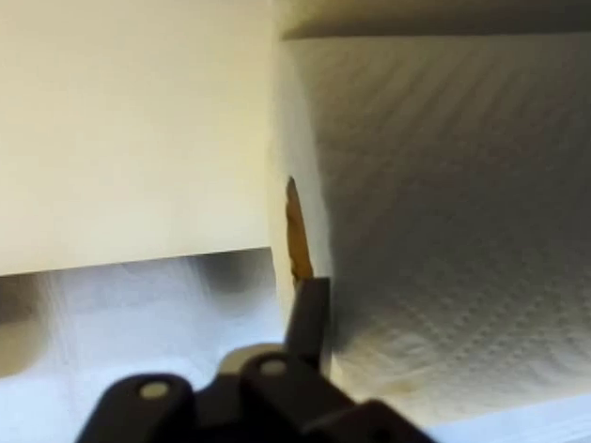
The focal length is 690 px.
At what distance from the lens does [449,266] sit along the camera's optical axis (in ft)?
0.514

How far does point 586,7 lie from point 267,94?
0.106 meters

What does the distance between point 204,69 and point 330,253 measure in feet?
0.255

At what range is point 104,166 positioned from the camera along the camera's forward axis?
8.88 inches

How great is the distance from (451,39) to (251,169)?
0.086m

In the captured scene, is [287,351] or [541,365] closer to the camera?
[287,351]

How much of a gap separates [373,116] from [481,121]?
0.027m

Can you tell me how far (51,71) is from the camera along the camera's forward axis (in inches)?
7.54

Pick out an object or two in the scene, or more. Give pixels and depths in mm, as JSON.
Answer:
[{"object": "far-side paper towel roll", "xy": [567, 167], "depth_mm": 164}]

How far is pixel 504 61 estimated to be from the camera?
0.182 meters

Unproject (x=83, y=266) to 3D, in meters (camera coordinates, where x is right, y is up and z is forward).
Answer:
(-0.078, -0.017, 0.266)

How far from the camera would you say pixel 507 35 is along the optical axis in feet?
0.710

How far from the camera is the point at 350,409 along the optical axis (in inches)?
3.88

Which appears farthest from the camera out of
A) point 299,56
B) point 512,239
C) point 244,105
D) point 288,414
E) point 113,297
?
point 113,297

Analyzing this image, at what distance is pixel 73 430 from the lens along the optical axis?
253mm

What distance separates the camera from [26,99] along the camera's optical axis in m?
0.197

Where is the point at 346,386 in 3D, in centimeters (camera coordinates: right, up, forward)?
(1.2, -3.9, 16.2)

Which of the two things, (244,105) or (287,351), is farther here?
(244,105)
